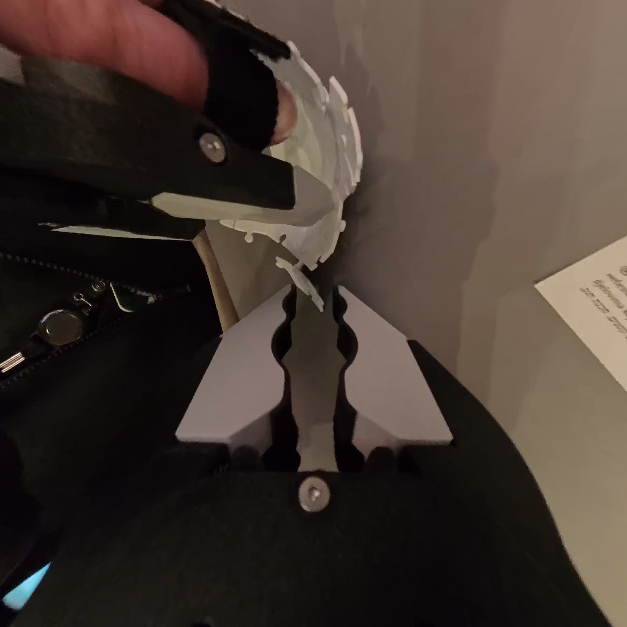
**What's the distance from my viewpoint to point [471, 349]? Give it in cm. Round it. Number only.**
11

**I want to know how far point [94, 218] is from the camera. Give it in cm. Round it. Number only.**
7

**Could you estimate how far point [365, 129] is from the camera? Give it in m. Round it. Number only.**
0.13

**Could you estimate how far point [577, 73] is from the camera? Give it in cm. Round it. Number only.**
8

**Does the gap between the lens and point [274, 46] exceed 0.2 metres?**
nope

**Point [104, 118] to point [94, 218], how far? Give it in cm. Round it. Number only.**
3

